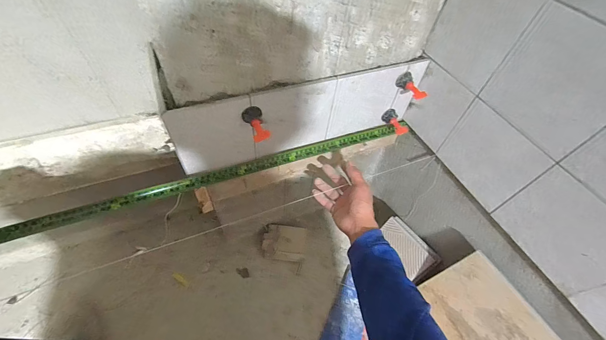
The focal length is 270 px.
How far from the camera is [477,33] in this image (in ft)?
1.384

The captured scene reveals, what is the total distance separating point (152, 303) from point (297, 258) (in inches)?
15.63

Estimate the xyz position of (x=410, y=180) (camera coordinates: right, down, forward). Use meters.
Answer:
(0.277, 0.027, 0.700)

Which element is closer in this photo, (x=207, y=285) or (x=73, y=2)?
(x=73, y=2)

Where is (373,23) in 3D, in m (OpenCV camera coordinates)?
(0.111, -0.230, 0.427)

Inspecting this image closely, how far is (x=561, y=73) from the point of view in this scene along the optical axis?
0.341 meters

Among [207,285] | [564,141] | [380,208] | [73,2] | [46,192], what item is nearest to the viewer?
[564,141]

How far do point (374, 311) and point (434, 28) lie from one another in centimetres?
47.4

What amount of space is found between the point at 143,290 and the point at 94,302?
11.3 cm

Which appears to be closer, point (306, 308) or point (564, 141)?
point (564, 141)

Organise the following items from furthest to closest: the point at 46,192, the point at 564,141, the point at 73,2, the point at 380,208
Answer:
1. the point at 380,208
2. the point at 46,192
3. the point at 73,2
4. the point at 564,141

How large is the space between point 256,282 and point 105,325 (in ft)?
1.244

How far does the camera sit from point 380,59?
1.611 feet

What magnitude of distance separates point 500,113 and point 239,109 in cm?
40.6

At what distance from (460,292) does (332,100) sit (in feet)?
1.614

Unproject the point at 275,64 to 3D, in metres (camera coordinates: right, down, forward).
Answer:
(-0.041, -0.159, 0.408)

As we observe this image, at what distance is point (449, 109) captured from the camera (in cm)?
50.7

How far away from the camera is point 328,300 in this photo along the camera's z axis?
723 millimetres

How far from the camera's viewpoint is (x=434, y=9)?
456 millimetres

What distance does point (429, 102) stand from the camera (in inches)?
21.33

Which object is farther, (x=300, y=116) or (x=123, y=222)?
(x=123, y=222)

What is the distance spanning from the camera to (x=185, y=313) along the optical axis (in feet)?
2.316

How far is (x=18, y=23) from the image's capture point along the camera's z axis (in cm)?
39.5
